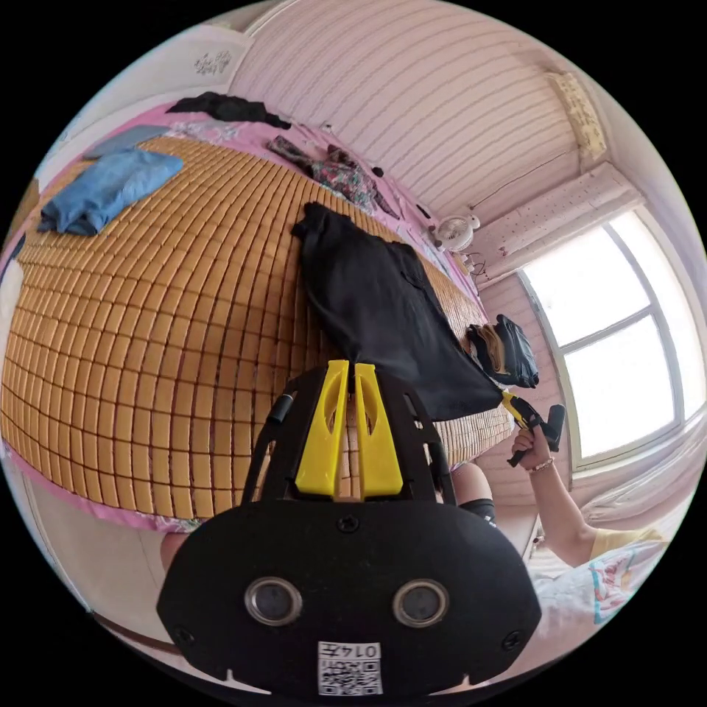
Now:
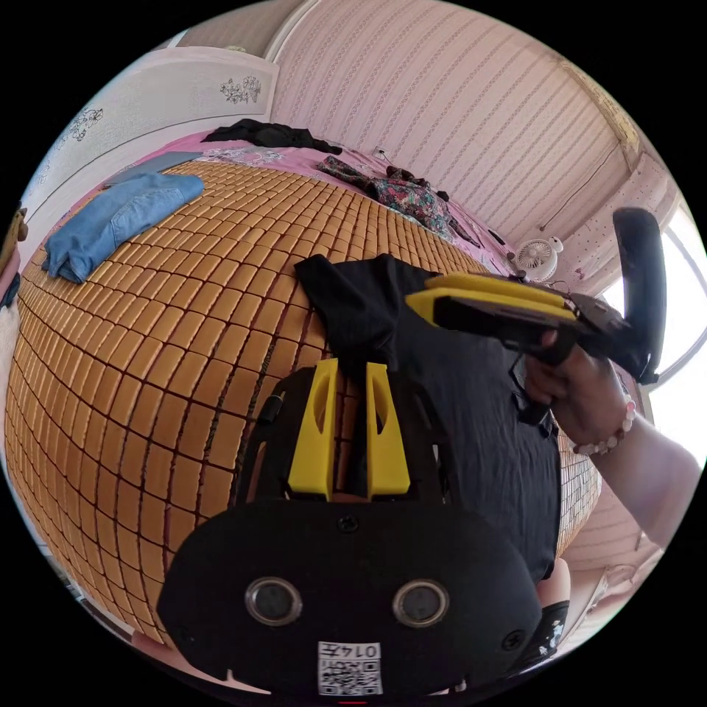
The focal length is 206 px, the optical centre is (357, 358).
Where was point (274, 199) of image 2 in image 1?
[234, 177]
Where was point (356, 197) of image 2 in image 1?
[296, 176]
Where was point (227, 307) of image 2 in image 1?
[213, 251]
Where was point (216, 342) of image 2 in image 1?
[209, 269]
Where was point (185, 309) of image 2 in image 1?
[187, 252]
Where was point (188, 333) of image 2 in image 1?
[192, 264]
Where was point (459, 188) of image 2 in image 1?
[396, 165]
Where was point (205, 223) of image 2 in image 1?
[188, 196]
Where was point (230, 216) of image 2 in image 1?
[205, 192]
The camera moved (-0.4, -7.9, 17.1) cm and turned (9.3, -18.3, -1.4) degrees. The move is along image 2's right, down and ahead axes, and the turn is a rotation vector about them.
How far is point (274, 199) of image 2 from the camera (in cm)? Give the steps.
In image 1: (234, 177)
Lens distortion: too large to triangulate
Depth by eye ≈ 30.3 cm
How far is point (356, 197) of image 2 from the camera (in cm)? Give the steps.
In image 1: (296, 176)
Lens distortion: too large to triangulate
Depth by eye ≈ 42.9 cm
